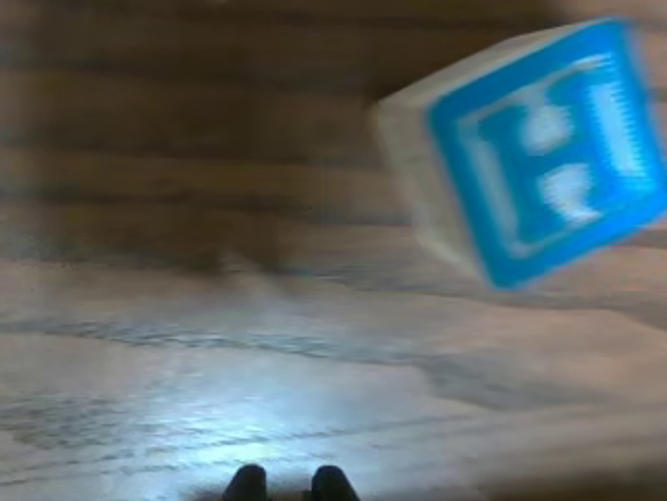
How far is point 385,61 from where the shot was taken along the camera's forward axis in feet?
0.396

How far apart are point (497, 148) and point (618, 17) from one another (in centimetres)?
5.1

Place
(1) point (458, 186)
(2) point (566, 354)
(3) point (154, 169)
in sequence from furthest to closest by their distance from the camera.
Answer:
(2) point (566, 354) > (3) point (154, 169) > (1) point (458, 186)

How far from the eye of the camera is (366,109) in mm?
122

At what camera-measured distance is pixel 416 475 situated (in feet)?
0.456

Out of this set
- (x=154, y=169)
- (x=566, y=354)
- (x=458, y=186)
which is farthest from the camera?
(x=566, y=354)

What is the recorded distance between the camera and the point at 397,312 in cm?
13.1

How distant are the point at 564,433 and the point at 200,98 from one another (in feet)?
0.327

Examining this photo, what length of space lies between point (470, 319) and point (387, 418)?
2.6cm

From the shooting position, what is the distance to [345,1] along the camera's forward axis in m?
0.117

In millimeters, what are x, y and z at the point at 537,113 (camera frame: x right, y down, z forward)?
(28, -19, 96)

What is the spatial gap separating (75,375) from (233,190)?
1.77 inches

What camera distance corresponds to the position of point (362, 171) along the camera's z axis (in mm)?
124

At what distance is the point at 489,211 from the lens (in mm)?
98

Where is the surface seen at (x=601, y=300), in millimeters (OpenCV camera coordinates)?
(53, 10, 138)

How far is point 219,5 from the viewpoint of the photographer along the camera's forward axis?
113 millimetres

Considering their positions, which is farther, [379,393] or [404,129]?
[379,393]

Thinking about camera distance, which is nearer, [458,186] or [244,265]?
[458,186]

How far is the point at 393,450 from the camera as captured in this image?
0.137 meters

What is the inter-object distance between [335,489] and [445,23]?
0.266ft

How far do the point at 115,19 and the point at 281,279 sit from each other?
53 millimetres

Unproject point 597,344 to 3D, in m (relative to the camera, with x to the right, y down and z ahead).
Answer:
(0.053, 0.019, 0.140)

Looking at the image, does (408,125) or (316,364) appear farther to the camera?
(316,364)
